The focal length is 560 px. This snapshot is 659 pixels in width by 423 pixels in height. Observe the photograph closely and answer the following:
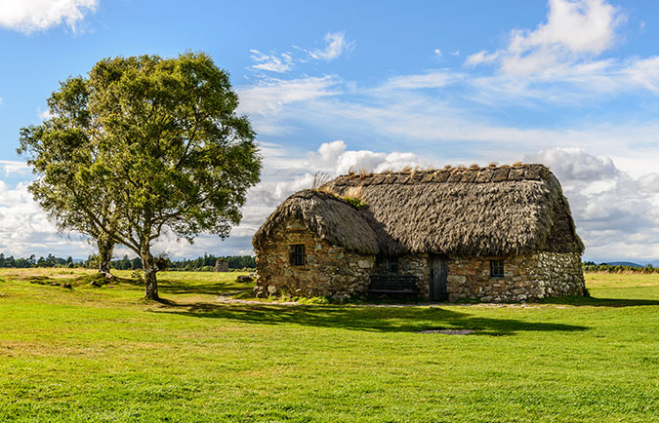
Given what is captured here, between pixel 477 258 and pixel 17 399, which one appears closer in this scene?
pixel 17 399

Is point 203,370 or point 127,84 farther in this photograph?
point 127,84

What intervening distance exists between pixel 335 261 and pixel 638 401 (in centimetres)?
1752

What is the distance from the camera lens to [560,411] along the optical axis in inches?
314

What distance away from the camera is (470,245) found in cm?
2557

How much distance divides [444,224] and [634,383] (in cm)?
1782

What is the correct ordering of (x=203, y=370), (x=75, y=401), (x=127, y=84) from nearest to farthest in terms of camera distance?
(x=75, y=401)
(x=203, y=370)
(x=127, y=84)

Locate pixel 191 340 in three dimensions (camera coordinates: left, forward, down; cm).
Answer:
(333, 1355, 313)

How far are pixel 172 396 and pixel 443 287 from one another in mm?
20036

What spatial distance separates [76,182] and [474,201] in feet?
62.2

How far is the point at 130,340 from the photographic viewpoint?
1321 cm

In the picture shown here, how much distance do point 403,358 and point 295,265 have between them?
14.9 m

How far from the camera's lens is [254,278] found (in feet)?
126

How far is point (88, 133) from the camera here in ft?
110

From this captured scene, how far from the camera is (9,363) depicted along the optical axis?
995 cm

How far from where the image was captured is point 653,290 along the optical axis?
104 ft

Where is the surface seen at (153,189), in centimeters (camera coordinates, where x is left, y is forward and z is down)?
(723, 2304, -90)

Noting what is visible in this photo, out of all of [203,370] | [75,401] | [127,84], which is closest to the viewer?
[75,401]

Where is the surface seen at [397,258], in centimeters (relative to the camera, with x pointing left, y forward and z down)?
(-341, 2801, 236)

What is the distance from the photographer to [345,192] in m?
32.7

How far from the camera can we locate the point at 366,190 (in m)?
31.9

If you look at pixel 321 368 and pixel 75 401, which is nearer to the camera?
pixel 75 401

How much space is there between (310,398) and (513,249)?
1844 centimetres
